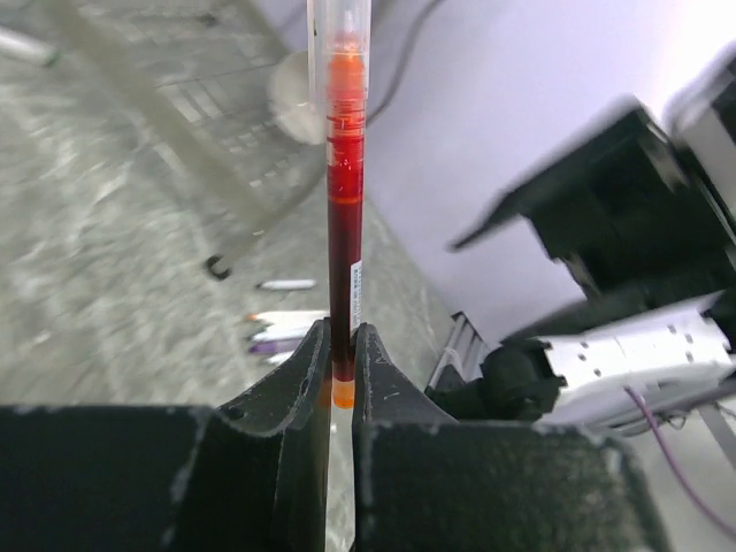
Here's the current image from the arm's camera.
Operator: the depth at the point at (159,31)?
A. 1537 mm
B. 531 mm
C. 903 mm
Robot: B.
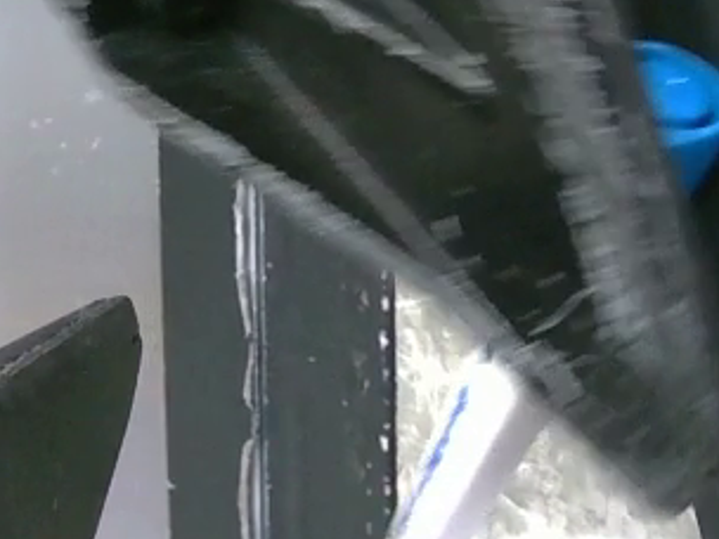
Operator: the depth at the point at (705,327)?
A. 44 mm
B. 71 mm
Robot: B.
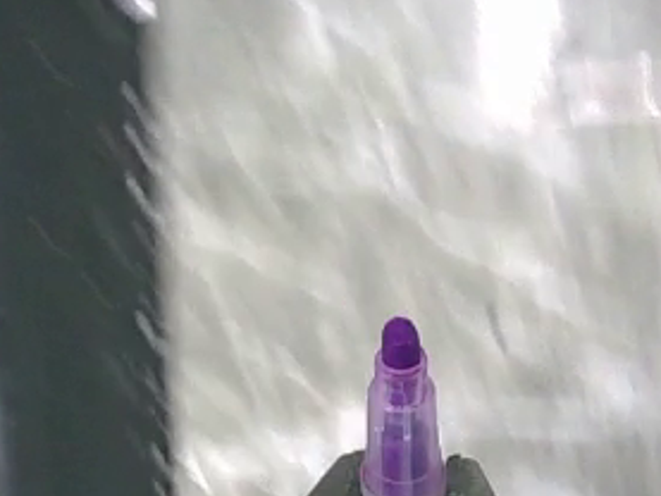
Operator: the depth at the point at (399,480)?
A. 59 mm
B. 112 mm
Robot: B.
